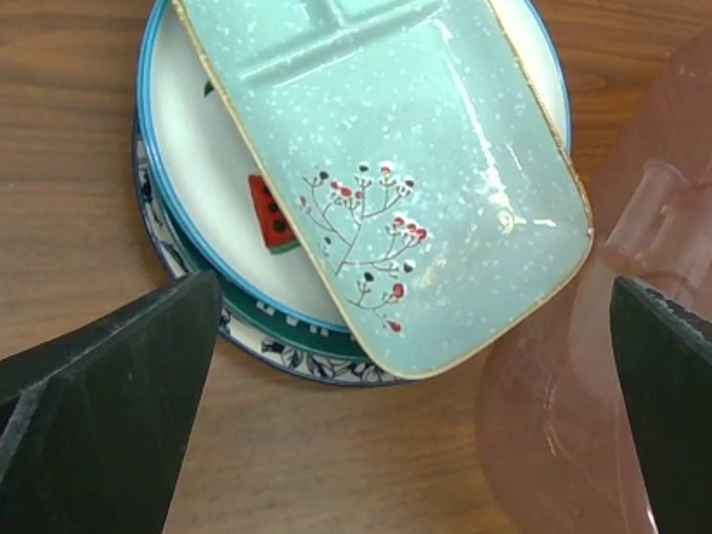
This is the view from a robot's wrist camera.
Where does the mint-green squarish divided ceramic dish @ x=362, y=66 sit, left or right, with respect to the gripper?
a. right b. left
b
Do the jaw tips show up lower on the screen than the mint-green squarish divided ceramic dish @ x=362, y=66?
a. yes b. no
a
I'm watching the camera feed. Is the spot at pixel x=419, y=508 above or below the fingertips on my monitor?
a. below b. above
a
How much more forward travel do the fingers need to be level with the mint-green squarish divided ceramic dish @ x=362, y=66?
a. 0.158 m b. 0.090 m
a
